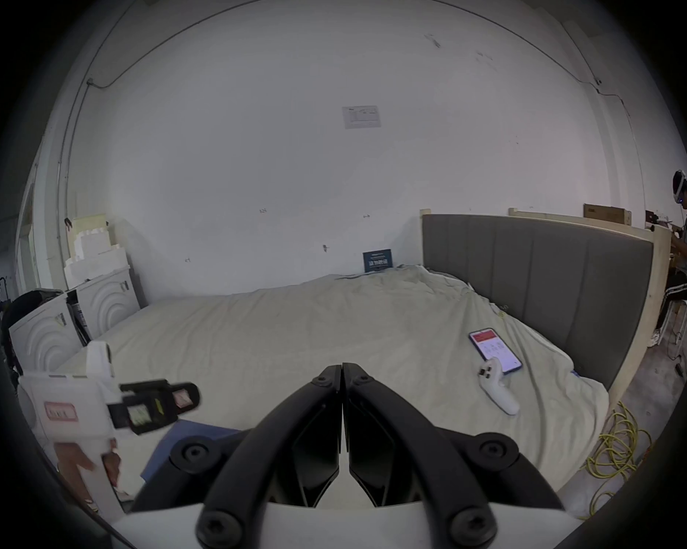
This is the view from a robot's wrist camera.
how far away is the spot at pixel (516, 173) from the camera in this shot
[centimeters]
115
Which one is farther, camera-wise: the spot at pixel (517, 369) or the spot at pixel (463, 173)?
spot at pixel (463, 173)
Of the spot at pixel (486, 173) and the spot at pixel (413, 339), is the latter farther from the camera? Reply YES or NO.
NO
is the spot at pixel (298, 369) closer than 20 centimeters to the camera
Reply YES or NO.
NO
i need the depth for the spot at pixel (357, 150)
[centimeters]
110
